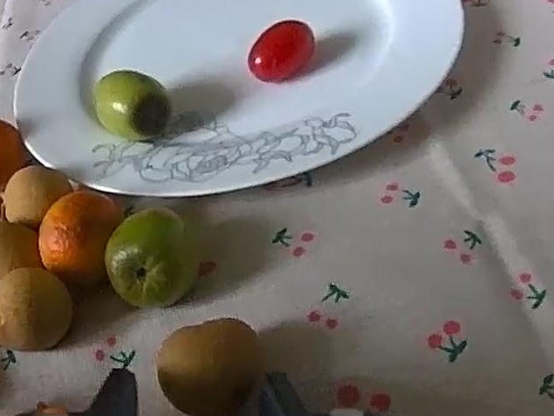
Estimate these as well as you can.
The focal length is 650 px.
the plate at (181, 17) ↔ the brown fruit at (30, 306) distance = 18 centimeters
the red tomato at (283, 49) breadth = 2 centimeters
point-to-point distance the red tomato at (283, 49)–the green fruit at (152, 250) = 11 centimeters
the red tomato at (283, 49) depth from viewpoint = 25 centimeters
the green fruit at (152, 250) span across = 3 centimeters
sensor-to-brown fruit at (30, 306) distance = 19 centimeters
